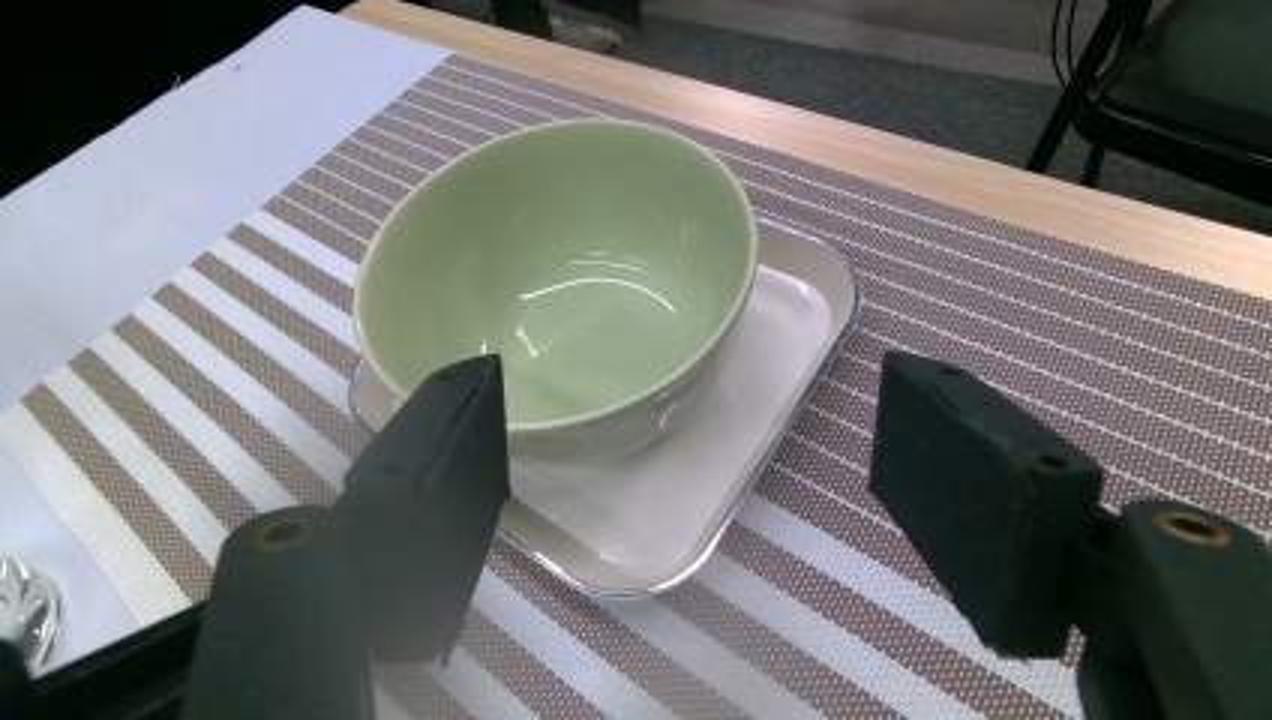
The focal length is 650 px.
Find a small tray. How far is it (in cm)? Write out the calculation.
Pixel: (619, 523)
Opposite edges: (551, 569), (853, 274)
Span in the image = sqrt((853 - 551)^2 + (569 - 274)^2) = 422 px
Real span: about 14.5 cm
Depth = focal length * real span / span in the image = 650 * 14.5 / 422 = 22.3 cm
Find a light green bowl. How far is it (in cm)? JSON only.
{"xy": [559, 259], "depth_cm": 25.0}
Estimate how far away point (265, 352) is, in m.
0.283
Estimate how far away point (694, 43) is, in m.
1.575
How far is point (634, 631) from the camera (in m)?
0.194
